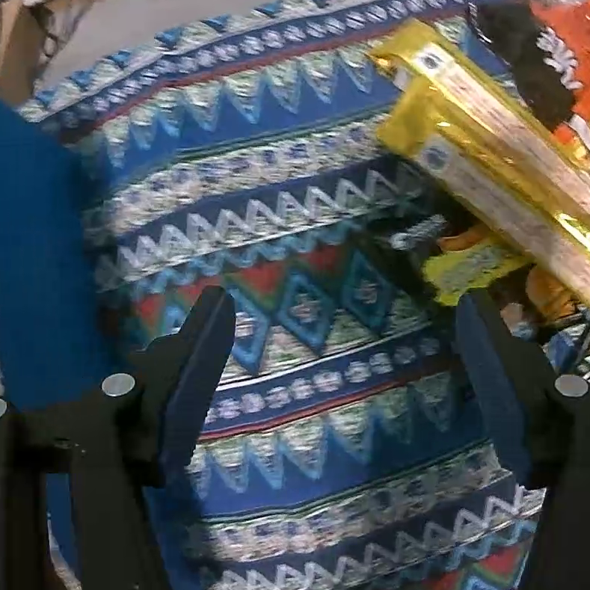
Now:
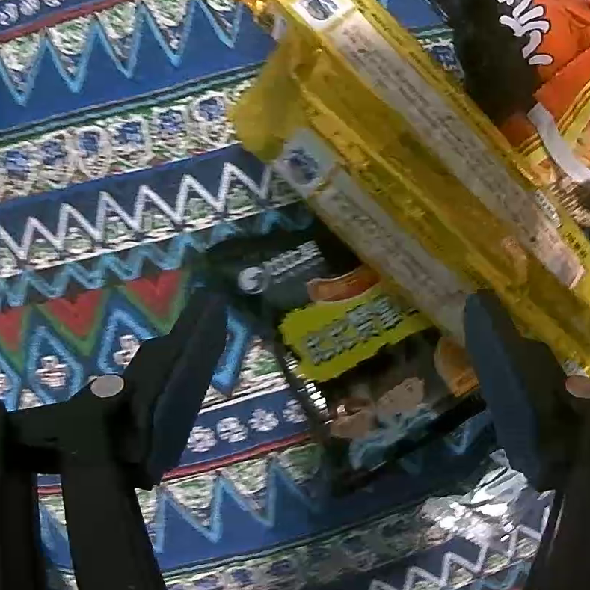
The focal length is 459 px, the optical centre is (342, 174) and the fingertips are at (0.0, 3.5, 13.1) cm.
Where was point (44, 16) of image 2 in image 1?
[220, 68]
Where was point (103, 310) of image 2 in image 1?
[284, 275]
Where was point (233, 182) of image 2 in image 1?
[377, 183]
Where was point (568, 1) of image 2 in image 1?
[587, 45]
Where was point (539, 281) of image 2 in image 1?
out of view
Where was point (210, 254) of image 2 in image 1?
[364, 231]
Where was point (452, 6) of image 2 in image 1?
[512, 56]
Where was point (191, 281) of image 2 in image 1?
[352, 251]
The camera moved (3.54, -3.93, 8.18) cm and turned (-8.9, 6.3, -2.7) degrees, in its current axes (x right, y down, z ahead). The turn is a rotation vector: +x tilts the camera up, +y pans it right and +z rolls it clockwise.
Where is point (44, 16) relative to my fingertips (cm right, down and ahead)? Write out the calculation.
Match in image 1: (220, 68)
Lens distortion: too large to triangulate
Depth by eye: about 16.9 cm
Right of the camera: about -13.7 cm
Down from the camera: about -7.2 cm
Offset = (right, down, depth) - fingertips = (-13.7, -7.2, 16.9) - (0.0, 3.5, 13.1) = (-13.7, -10.7, 3.8) cm
Would the fingertips close on that exact spot? no
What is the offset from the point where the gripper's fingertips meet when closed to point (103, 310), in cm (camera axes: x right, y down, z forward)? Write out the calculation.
Match in image 1: (284, 275)
Lens distortion: too large to triangulate
Depth by eye: about 15.8 cm
Right of the camera: about -9.4 cm
Down from the camera: about 5.4 cm
Offset = (right, down, depth) - fingertips = (-9.4, 5.4, 15.8) - (0.0, 3.5, 13.1) = (-9.4, 1.9, 2.7) cm
Would the fingertips close on that exact spot? no
